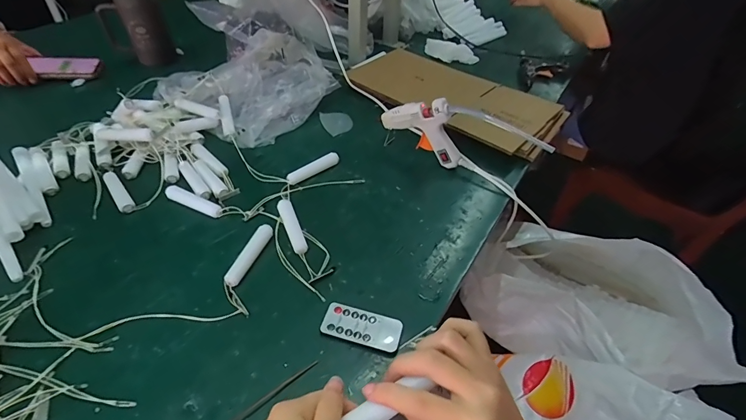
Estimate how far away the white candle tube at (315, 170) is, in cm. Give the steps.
Edges: (287, 181), (338, 156)
Real span parallel to the image plane ≈ 8.9 cm
Apparent span = √((338 - 287)² + (181 - 156)²) = 57 px
Focal length ≈ 380 px
Distance from the camera = focal length · real span / apparent span = 380 · 8.9 / 57 = 59.3 cm
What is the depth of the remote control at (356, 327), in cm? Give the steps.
Edges: (324, 316), (400, 337)
Real span parallel to the image plane ≈ 8.5 cm
Apparent span = √((400 - 324)² + (337 - 316)²) = 79 px
Distance from the camera = focal length · real span / apparent span = 380 · 8.5 / 79 = 40.9 cm
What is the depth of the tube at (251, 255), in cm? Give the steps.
Edges: (269, 225), (227, 285)
Real span parallel to the image plane ≈ 9.0 cm
Apparent span = √((269 - 227)² + (285 - 225)²) = 73 px
Distance from the camera = focal length · real span / apparent span = 380 · 9.0 / 73 = 46.8 cm
